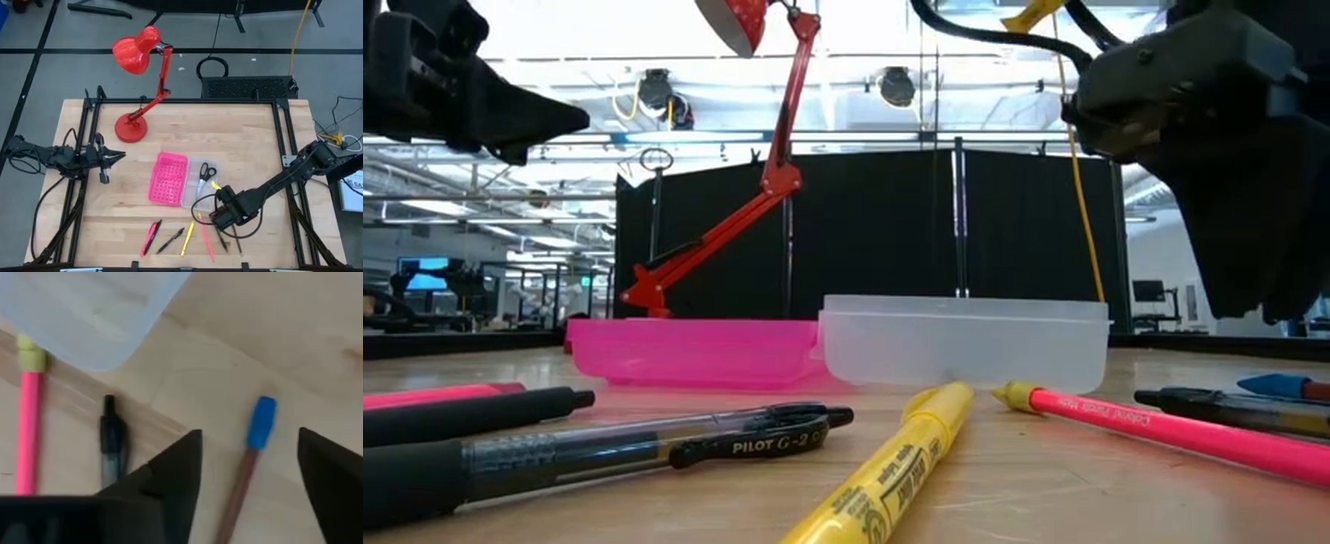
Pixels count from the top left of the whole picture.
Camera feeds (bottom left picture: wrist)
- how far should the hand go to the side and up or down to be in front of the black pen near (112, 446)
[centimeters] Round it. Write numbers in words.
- left seven centimetres, down two centimetres
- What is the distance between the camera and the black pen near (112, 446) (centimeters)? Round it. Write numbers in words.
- fourteen centimetres
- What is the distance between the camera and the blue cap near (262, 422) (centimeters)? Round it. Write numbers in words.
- fourteen centimetres
